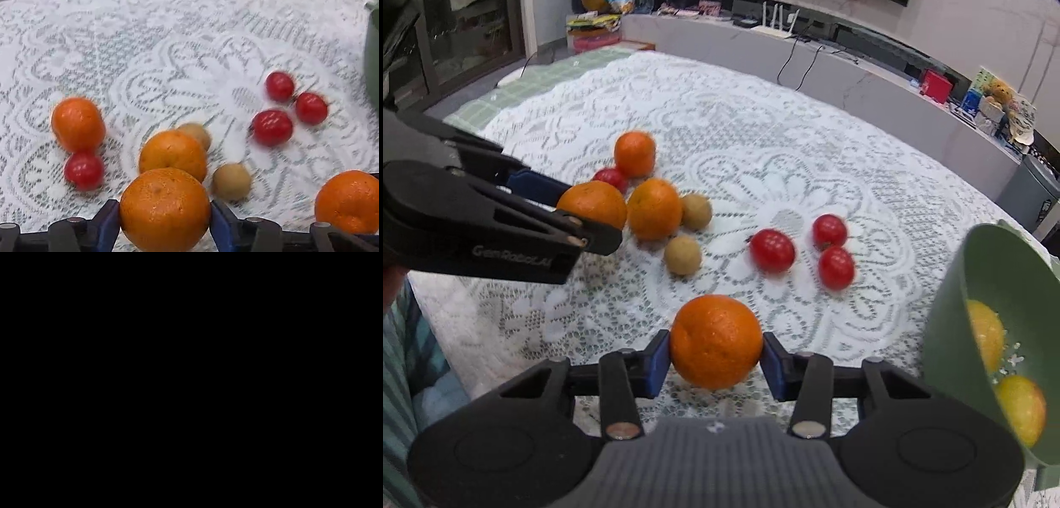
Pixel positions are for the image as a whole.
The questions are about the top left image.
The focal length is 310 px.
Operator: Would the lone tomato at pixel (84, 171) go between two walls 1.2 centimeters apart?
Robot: no
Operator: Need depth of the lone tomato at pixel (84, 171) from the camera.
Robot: Looking through the camera, the lone tomato at pixel (84, 171) is about 0.205 meters away.
